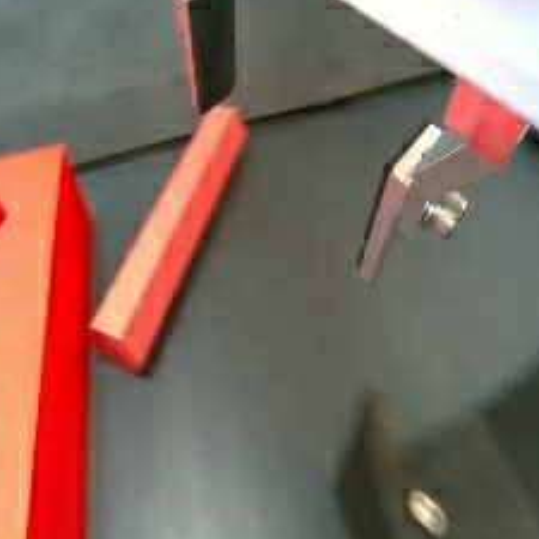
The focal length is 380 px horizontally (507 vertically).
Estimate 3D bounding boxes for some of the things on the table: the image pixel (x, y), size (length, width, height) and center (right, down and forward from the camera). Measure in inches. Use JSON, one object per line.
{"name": "red hexagonal bar", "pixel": [125, 326], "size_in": [5.9, 1.1, 1.2], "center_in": [-2.1, -1.0, 9.3]}

